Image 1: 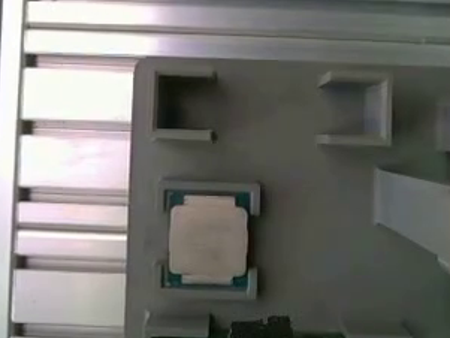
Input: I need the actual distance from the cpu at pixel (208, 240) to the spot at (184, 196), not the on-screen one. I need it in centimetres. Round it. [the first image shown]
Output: 3 cm
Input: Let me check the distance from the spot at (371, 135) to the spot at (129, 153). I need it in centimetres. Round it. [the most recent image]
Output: 14 cm
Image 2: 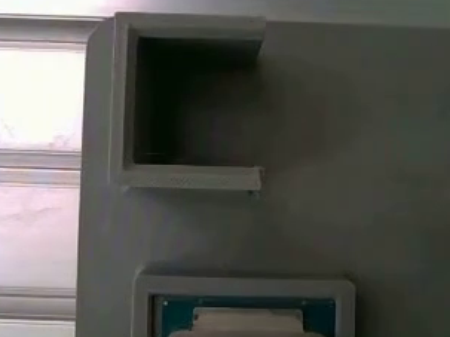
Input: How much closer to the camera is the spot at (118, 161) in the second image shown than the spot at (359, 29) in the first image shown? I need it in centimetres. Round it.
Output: 22 cm
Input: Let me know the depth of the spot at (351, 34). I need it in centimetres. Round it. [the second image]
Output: 17 cm
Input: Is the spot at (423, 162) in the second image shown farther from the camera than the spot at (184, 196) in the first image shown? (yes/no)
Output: no
